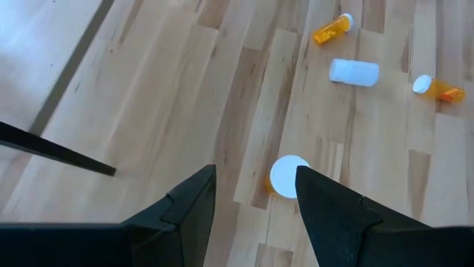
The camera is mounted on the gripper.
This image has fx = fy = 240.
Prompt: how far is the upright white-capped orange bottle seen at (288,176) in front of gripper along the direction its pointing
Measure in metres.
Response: About 0.126 metres

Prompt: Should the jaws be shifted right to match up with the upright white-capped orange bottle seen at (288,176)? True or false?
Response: True

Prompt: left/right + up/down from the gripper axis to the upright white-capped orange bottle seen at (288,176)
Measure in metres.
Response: 0.042 metres to the right / 0.072 metres down

